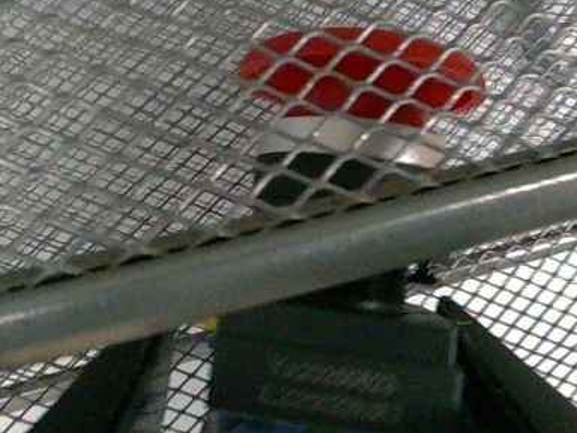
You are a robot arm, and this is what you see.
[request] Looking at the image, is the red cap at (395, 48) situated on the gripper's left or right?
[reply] right
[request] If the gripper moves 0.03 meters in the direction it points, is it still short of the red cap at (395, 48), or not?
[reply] No
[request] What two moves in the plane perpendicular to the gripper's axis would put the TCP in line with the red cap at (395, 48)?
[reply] 0.016 meters right; 0.038 meters up
